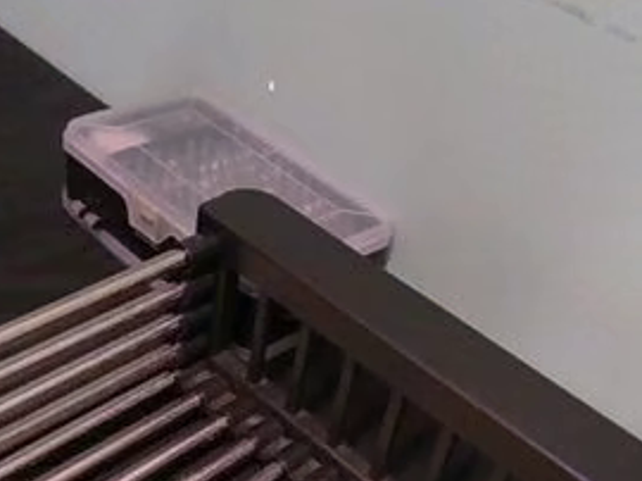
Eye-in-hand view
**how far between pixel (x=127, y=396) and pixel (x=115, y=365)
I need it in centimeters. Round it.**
It comes to 2 centimeters.

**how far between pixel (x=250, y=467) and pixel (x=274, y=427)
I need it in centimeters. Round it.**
It comes to 2 centimeters.

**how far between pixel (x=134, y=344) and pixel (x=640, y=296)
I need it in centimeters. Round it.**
It comes to 20 centimeters.

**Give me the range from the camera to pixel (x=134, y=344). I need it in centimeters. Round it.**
37 centimeters or so.

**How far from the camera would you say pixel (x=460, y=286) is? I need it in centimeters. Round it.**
44 centimeters, roughly.

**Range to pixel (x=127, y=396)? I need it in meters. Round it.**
Around 0.38 meters.

